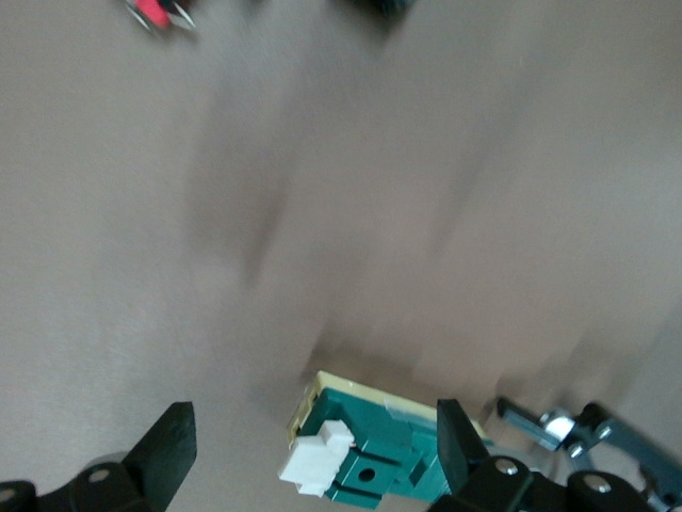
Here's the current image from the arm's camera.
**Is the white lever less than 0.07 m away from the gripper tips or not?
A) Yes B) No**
A) Yes

